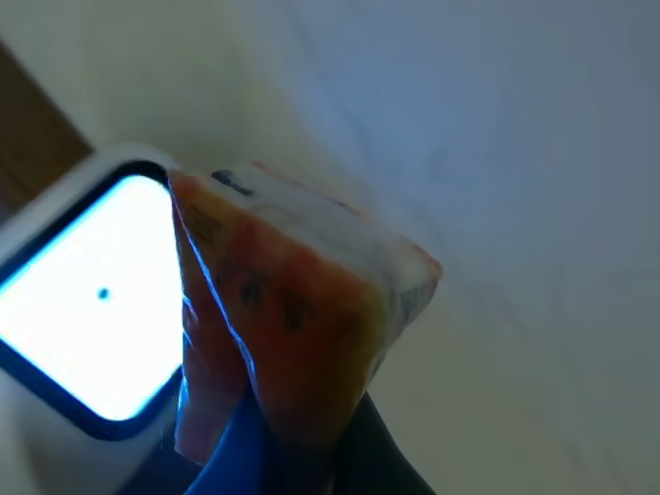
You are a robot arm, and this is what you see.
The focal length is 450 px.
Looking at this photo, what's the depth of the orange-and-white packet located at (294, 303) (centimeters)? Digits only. 6.7
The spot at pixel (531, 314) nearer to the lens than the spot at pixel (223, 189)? no
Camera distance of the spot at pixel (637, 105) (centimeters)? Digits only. 16.1
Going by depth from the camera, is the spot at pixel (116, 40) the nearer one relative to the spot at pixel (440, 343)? yes
